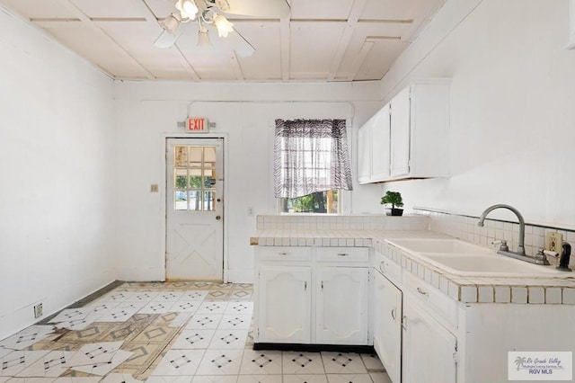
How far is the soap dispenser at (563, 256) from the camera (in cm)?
124.5
